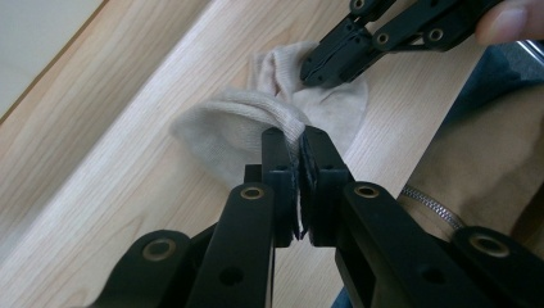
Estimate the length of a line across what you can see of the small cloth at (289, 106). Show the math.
Real size ≈ 11.6 cm
Opposite edges: (181, 139), (364, 84)
Size in pixels = √((364 − 181)² + (139 − 84)²) = 191 px
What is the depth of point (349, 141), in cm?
17.7
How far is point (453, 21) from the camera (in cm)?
11.3
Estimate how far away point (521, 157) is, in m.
0.209
